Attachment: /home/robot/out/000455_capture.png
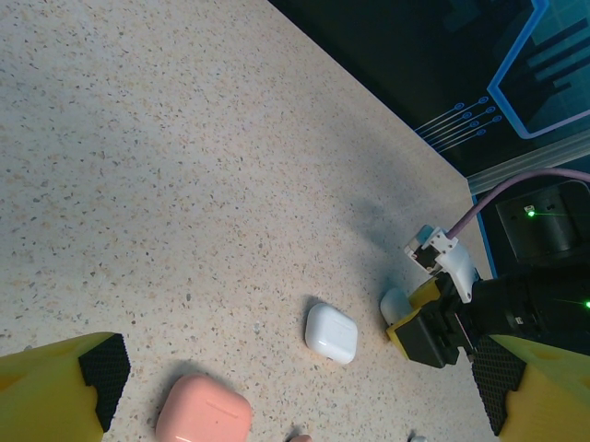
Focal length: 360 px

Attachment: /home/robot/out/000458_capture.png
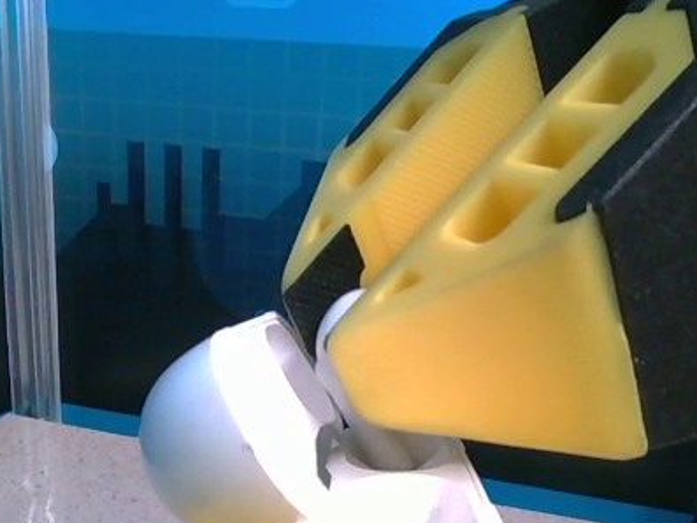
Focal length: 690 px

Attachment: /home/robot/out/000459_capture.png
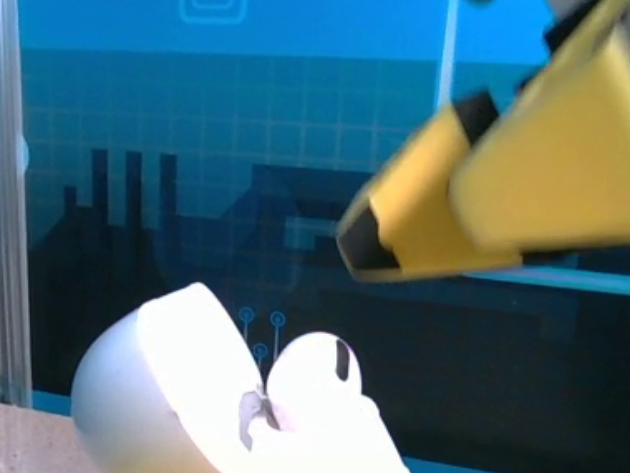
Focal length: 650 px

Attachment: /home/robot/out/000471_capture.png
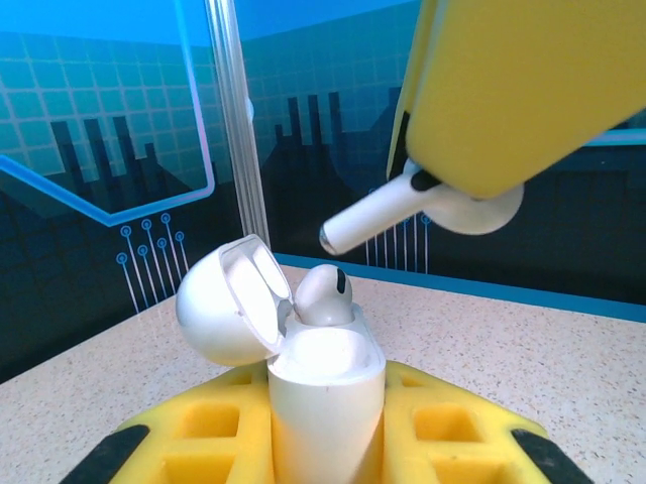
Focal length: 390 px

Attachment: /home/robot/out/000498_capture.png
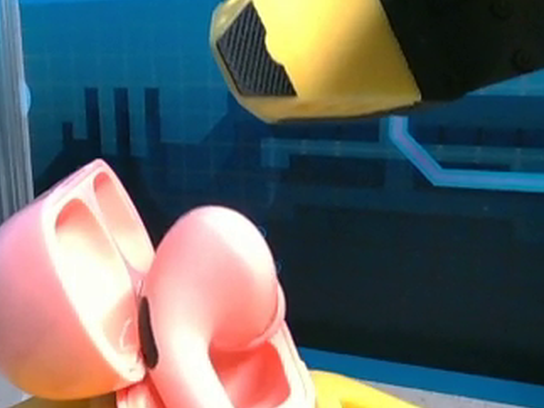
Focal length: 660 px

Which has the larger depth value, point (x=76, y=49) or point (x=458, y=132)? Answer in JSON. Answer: {"value": "point (x=76, y=49)"}
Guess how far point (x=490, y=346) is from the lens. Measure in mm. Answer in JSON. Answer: {"value_mm": 726}
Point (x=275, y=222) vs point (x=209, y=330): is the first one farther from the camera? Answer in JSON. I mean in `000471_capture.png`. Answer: {"value": true}
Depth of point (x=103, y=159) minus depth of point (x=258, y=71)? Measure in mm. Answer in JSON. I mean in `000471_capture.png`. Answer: {"value_mm": -141}
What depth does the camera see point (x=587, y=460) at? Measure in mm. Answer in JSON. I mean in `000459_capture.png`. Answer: {"value_mm": 637}
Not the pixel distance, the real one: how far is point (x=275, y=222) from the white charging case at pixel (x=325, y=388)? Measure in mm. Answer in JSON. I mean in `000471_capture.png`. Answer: {"value_mm": 766}
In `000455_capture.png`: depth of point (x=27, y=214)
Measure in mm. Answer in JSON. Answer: {"value_mm": 199}
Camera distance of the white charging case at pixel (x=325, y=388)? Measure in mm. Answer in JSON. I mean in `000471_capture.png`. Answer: {"value_mm": 60}
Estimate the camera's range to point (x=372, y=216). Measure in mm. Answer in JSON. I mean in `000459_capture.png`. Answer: {"value_mm": 196}
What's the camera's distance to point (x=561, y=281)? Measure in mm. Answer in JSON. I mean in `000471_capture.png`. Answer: {"value_mm": 551}
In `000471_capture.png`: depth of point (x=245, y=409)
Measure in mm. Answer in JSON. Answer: {"value_mm": 70}
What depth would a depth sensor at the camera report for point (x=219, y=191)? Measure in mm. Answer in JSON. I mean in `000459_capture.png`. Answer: {"value_mm": 710}
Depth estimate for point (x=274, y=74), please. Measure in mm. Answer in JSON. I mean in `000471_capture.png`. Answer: {"value_mm": 702}
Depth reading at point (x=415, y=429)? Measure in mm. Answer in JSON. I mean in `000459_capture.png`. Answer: {"value_mm": 682}
